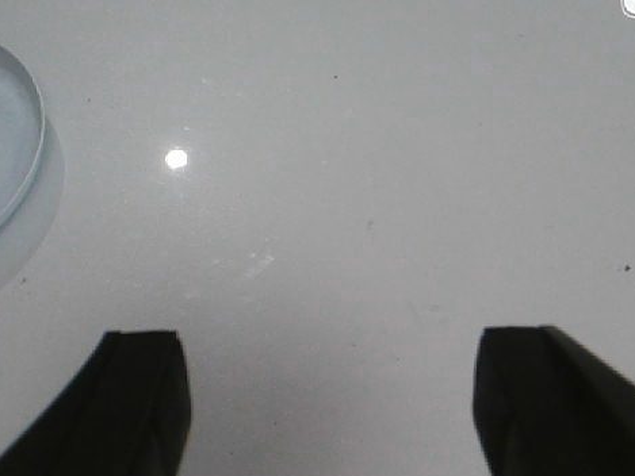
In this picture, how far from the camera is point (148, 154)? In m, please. 0.415
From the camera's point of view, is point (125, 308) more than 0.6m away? No.
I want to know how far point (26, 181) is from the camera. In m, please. 0.387
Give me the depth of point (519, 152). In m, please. 0.424
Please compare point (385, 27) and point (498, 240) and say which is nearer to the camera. point (498, 240)
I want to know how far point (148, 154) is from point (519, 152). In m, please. 0.235
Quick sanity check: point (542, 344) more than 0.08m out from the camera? Yes.
